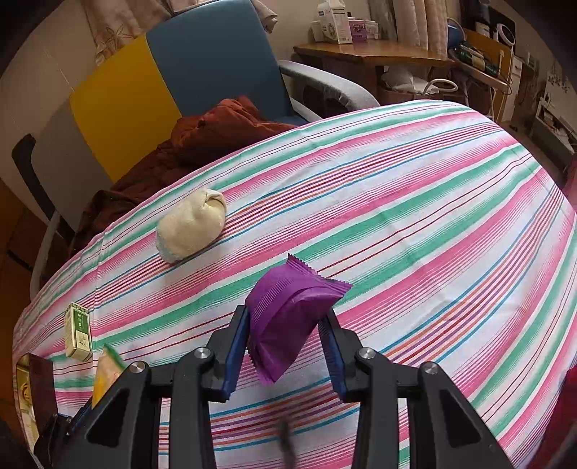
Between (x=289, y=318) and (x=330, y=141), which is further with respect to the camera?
(x=330, y=141)

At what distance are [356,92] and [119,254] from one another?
0.520 meters

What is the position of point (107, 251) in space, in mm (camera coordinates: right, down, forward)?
(-267, 0, 257)

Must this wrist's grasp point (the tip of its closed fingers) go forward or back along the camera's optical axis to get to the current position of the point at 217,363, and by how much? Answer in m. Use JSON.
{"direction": "back", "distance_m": 0.056}

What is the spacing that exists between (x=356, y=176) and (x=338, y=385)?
20.4 cm

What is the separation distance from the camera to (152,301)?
196mm

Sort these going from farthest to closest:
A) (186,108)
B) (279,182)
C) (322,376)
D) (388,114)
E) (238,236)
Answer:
(186,108) → (388,114) → (279,182) → (238,236) → (322,376)

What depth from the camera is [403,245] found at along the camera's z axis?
0.548 feet

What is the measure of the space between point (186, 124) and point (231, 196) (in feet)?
1.378

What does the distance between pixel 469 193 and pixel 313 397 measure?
0.250 m

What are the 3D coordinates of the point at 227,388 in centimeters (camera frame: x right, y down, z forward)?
(-2.0, 4.9, 6.6)

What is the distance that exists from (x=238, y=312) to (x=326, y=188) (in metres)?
0.160

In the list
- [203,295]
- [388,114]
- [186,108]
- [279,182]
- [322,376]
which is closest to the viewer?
[322,376]

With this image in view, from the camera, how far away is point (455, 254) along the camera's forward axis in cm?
15.0

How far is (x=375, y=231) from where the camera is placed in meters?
0.181

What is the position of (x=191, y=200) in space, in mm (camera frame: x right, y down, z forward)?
(-87, -49, 195)

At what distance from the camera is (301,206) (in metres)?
0.212

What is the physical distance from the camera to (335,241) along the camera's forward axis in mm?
184

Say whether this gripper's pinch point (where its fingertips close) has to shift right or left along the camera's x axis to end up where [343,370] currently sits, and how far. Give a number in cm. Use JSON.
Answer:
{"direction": "right", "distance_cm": 2.1}

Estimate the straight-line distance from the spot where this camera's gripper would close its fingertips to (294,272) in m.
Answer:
0.029

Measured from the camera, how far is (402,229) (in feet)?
0.571

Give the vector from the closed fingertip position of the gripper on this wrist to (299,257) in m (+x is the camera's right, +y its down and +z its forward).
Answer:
(0.013, -0.031, 0.056)

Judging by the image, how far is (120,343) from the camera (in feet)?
0.579

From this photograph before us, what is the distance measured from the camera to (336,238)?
0.186m

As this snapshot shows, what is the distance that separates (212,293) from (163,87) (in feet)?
2.421

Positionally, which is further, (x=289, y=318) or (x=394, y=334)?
(x=394, y=334)

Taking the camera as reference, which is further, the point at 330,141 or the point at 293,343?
the point at 330,141
